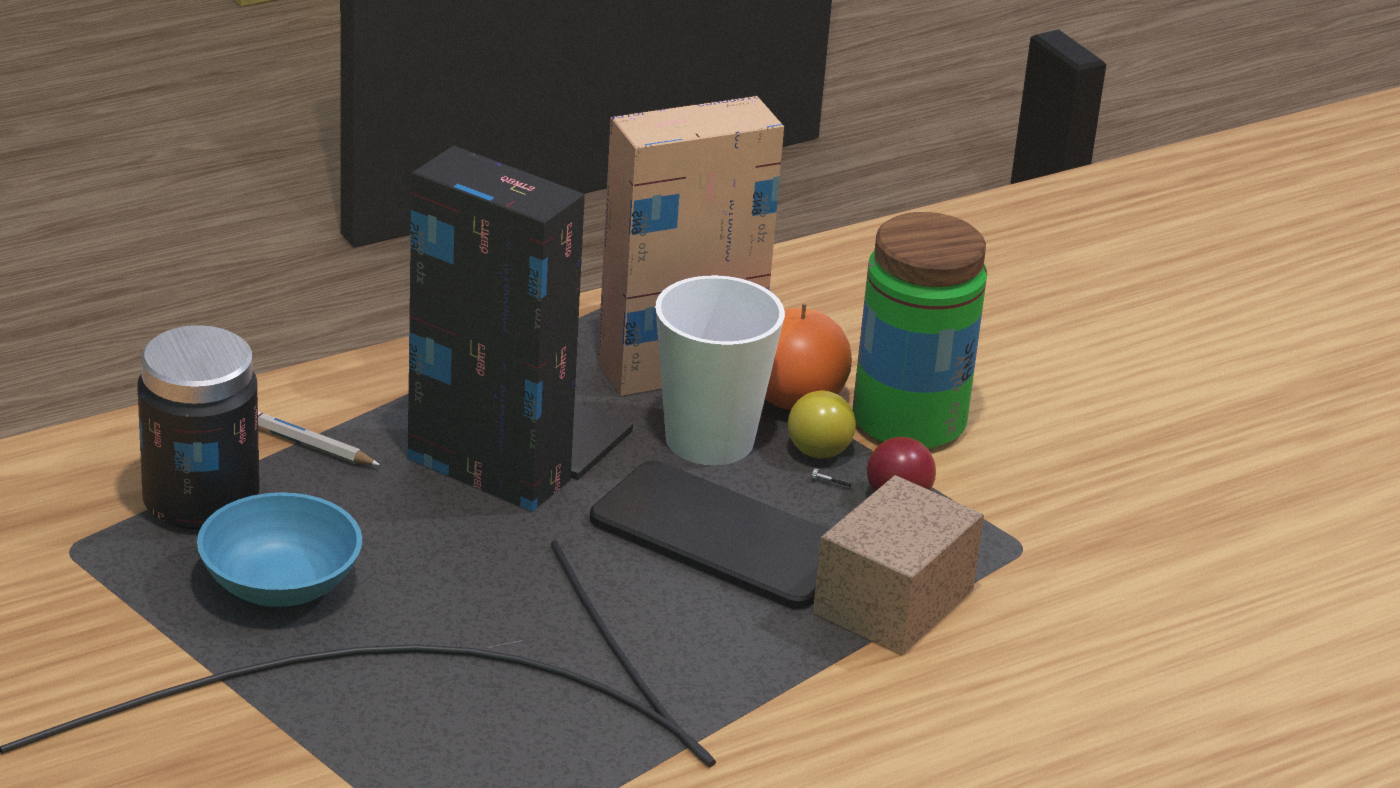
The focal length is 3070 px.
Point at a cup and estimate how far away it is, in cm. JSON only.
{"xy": [715, 364], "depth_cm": 174.7}
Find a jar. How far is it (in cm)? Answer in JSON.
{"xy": [920, 328], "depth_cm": 177.0}
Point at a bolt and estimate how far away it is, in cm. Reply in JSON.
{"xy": [829, 478], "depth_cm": 178.5}
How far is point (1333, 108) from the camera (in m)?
2.225
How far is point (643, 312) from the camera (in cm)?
182.3
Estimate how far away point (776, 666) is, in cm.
164.4
